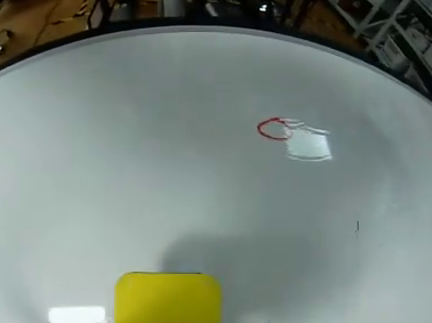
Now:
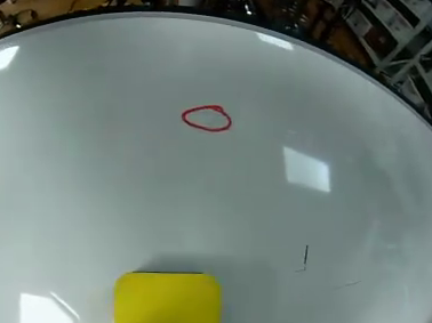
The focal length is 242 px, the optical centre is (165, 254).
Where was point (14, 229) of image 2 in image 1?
[138, 240]
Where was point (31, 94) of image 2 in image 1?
[106, 110]
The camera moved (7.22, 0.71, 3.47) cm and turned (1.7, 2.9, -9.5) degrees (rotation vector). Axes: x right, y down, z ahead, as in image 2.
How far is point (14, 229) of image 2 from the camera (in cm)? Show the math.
In image 1: (138, 240)
Lens distortion: too large to triangulate
Depth ≈ 13.5 cm
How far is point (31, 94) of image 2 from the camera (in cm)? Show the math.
In image 1: (106, 110)
Lens distortion: too large to triangulate
Depth ≈ 14.4 cm
